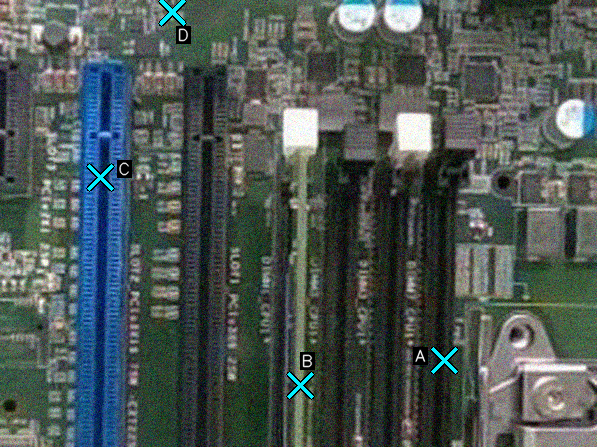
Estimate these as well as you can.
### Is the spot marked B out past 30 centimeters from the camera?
no

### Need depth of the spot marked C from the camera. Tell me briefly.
About 18.7 centimeters.

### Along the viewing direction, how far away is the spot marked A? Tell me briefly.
About 19.2 centimeters.

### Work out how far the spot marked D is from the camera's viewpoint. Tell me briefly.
The camera is 19.7 centimeters from the spot marked D.

